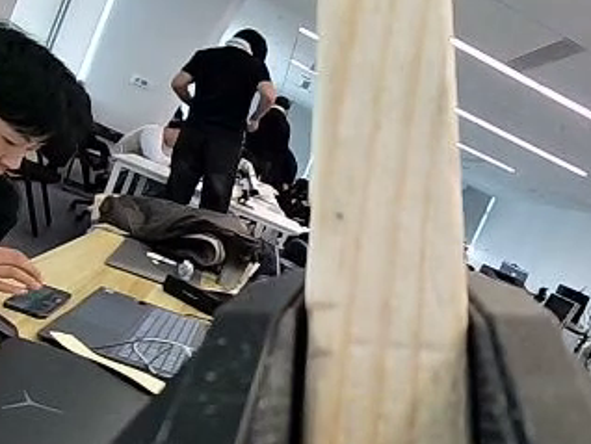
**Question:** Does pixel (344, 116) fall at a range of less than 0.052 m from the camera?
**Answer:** no

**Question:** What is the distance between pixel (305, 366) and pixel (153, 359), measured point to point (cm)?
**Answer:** Close to 95.7 cm.

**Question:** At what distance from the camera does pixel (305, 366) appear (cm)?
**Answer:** The camera is 7.5 cm from pixel (305, 366).

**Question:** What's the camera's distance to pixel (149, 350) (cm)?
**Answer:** It's roughly 101.4 cm from the lens.

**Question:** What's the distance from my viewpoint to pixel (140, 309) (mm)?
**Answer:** 1235 mm.

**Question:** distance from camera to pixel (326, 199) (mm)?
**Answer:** 81 mm or so.

